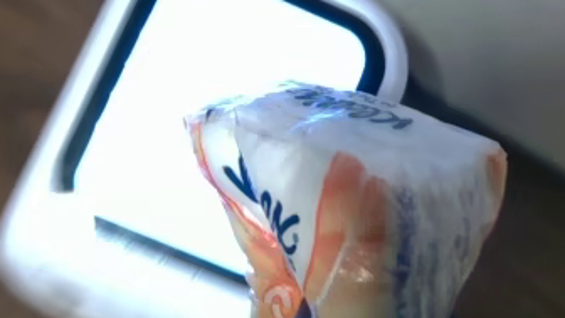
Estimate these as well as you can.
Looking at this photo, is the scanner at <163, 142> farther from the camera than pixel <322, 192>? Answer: Yes.
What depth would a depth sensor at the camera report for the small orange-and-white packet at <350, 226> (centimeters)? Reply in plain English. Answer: Along the camera's viewing axis, the small orange-and-white packet at <350, 226> is 7.0 centimeters out.
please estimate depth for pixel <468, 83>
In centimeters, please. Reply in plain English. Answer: The image puts pixel <468, 83> at a depth of 22.1 centimeters.
